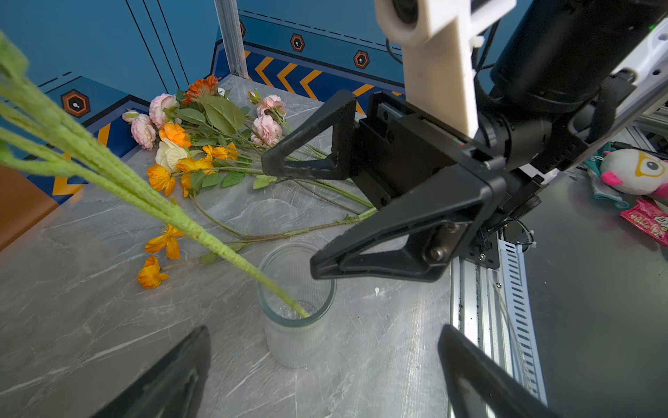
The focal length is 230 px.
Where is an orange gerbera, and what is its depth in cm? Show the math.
Position in the image: (205, 87)
Edge pixels: (184, 95), (218, 82)
Size in pixels = sqrt((218 - 184)**2 + (95 - 82)**2) = 36 px
True size ~ 7.4 cm
Distance from the camera = focal length * true size / size in pixels = 230 * 7.4 / 36 = 47.3 cm
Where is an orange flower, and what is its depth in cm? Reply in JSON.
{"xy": [149, 277], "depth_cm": 35.5}
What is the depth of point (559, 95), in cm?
13.9
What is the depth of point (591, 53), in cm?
12.2
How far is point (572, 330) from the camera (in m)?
0.389
